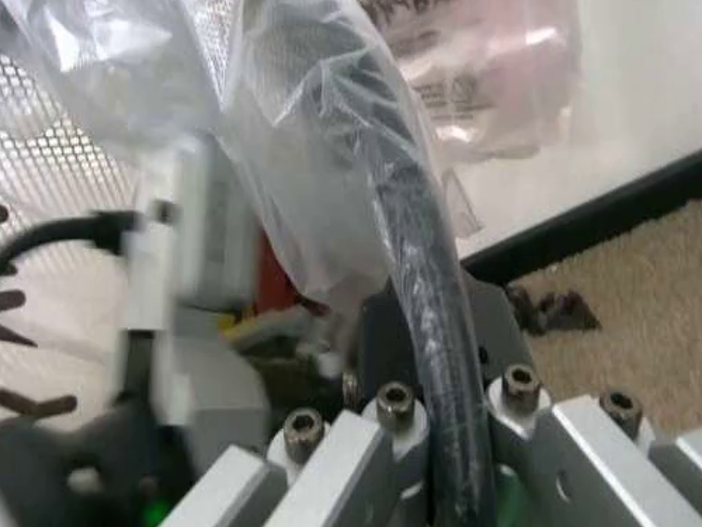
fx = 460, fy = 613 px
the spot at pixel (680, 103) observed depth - 43.0 cm
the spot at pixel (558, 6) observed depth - 29.4 cm
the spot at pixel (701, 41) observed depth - 39.9 cm
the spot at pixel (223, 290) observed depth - 15.2 cm
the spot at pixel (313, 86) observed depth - 11.5 cm
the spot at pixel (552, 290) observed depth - 51.2 cm
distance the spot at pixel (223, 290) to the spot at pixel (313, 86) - 6.3 cm
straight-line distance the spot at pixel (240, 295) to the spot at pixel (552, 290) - 44.6 cm
